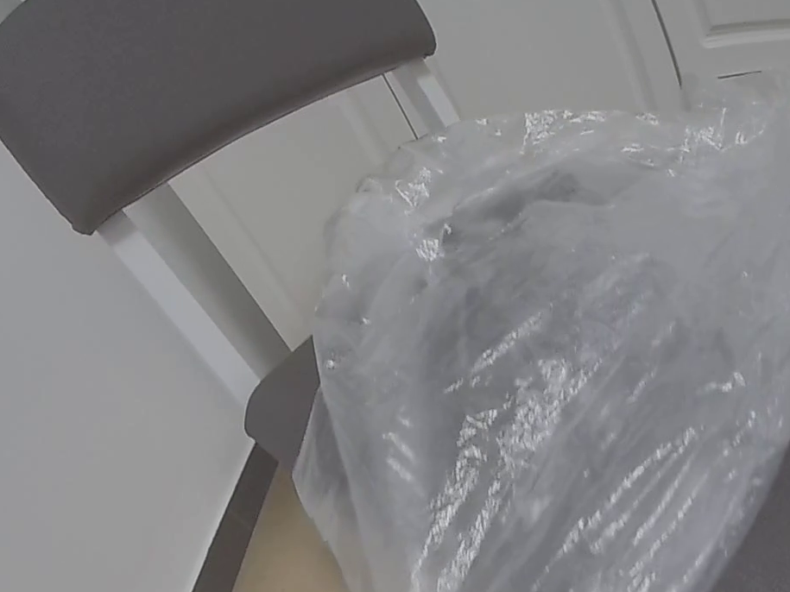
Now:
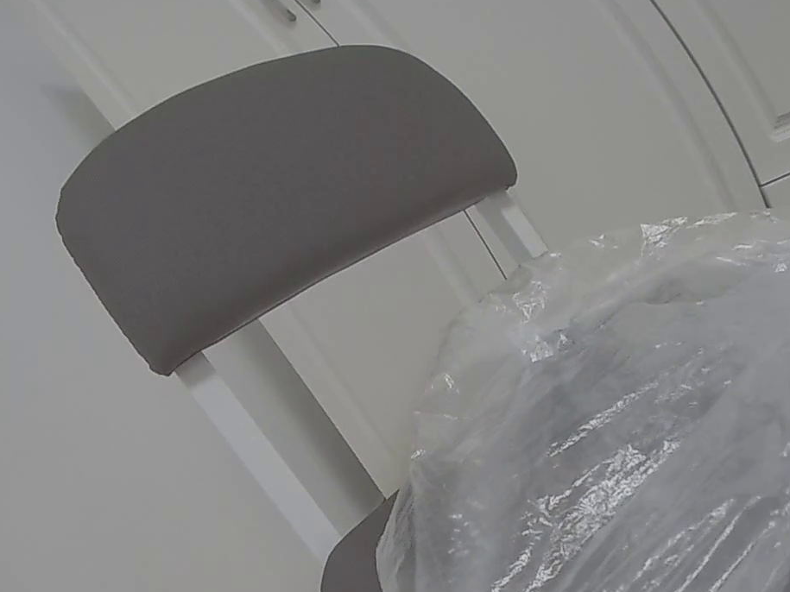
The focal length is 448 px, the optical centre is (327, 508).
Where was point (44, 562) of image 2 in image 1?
out of view
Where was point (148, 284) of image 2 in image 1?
[69, 145]
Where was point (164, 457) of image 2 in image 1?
[71, 325]
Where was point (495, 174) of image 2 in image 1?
[414, 43]
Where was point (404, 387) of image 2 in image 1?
[313, 245]
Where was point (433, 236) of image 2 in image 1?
[348, 95]
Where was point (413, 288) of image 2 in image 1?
[325, 145]
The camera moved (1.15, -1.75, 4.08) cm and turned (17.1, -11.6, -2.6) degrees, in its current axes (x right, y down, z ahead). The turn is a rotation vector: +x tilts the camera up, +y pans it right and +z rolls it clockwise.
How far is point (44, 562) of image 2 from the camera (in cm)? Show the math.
Same point in image 1: out of view, so can't triangulate
Depth by eye: about 57.0 cm
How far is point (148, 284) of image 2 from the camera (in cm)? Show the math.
Same point in image 1: (69, 145)
Lens distortion: too large to triangulate
Depth by eye: about 27.1 cm
